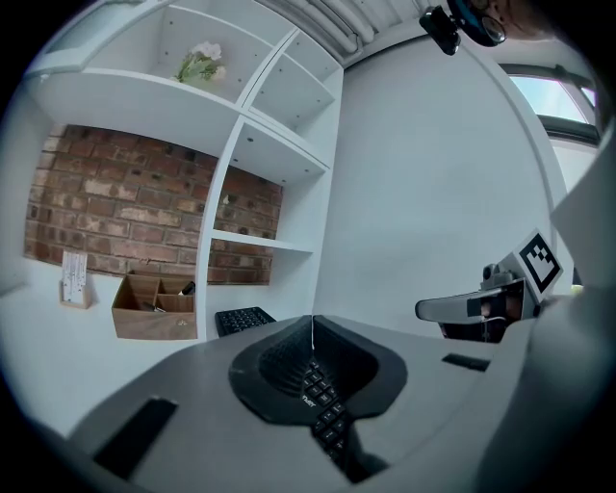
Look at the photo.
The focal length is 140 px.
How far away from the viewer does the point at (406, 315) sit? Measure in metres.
Looks like 0.46 m.
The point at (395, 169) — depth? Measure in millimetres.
Roughly 570 mm from the viewpoint.
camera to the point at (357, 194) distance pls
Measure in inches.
The depth is 28 in.
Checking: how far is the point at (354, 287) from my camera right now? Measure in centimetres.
64 cm, roughly.
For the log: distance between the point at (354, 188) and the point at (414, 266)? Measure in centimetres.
Estimated: 48 cm.
